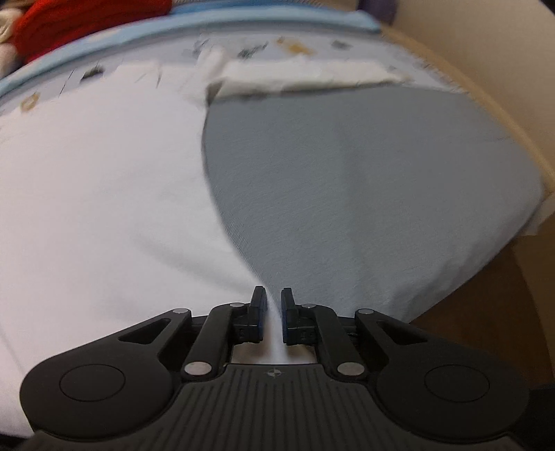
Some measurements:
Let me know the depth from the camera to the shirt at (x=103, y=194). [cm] 20.3 cm.
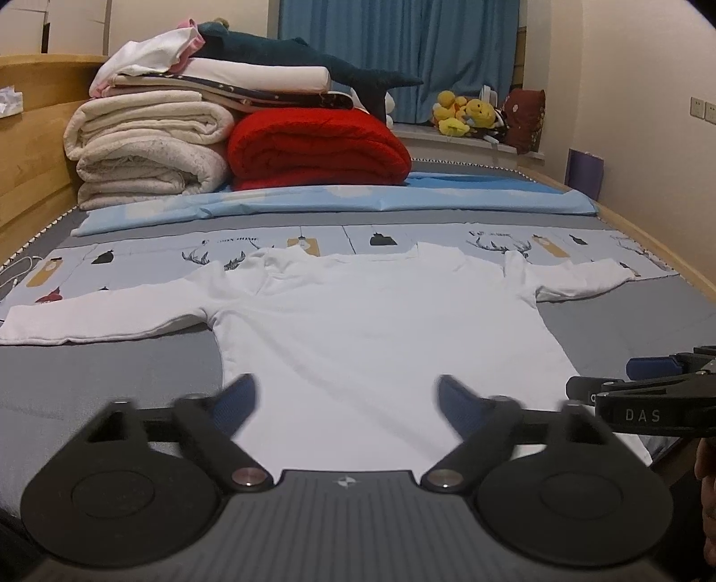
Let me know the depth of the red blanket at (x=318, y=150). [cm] 92.5 cm.
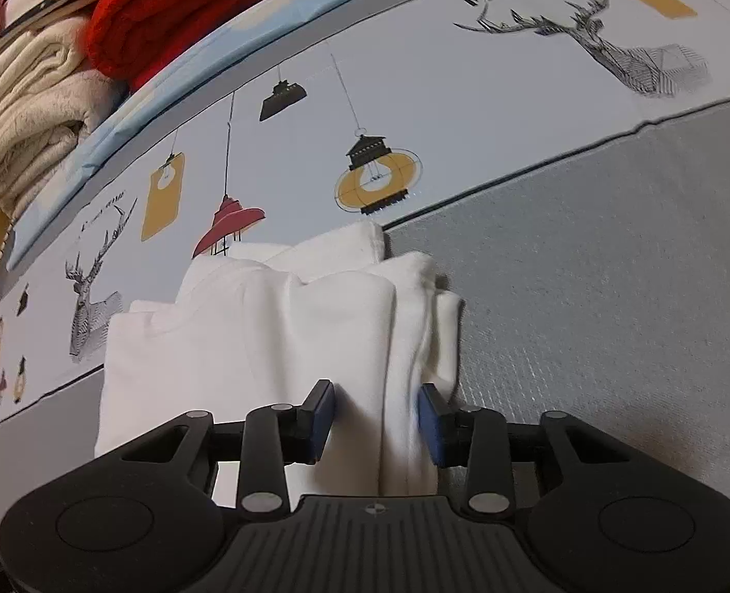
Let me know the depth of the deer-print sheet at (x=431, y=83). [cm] 28.8 cm.
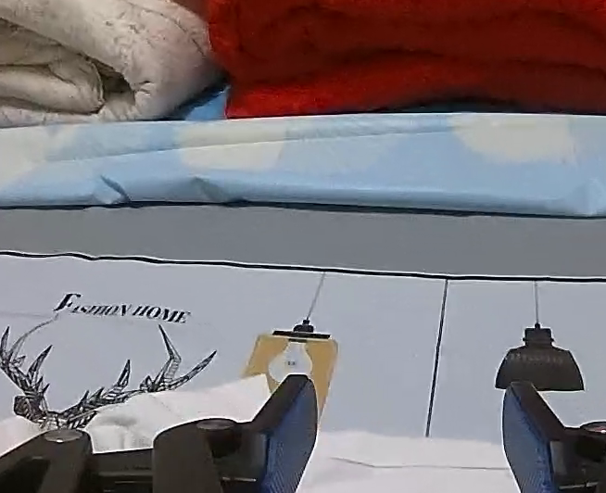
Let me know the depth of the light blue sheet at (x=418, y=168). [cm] 65.2 cm.
